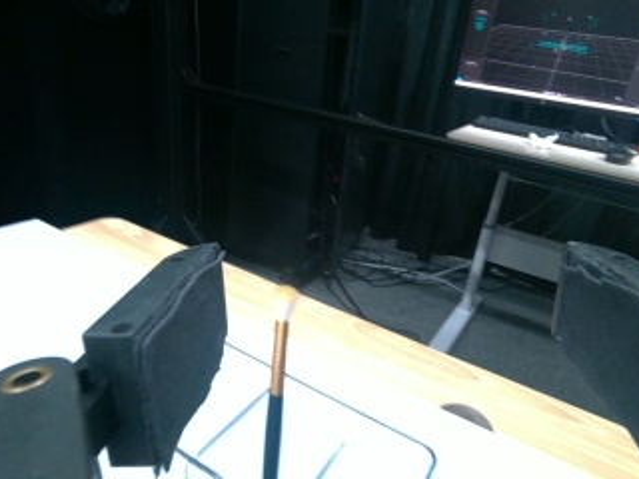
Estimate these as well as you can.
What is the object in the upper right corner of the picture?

A computer monitor

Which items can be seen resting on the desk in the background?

A keyboard, a mouse and a small white object

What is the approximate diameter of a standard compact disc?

12 centimetres

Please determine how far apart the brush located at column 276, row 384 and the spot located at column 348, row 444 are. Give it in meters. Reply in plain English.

Straight-line distance, the brush located at column 276, row 384 to the spot located at column 348, row 444: 0.12 m.

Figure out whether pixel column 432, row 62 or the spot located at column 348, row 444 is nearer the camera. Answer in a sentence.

Depth-wise, of the spot located at column 348, row 444 and pixel column 432, row 62, the nearer is the spot located at column 348, row 444.

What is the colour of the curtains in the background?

The curtains in the background are black.

